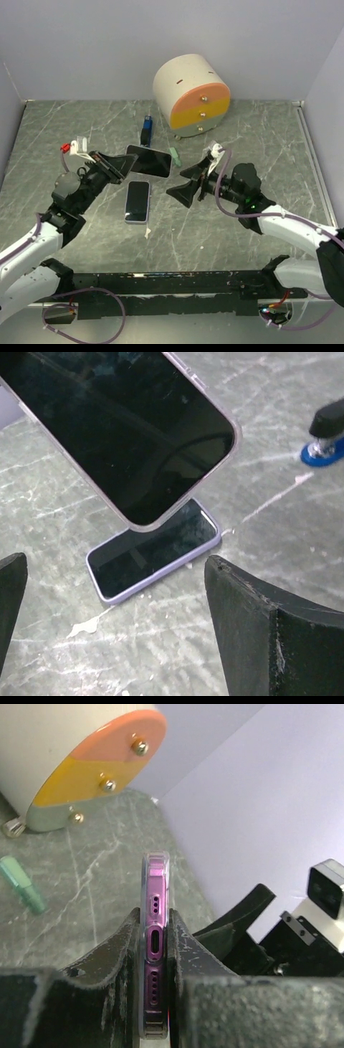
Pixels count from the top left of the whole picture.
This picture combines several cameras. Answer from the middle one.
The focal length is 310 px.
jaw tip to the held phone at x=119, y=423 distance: 7.1 cm.
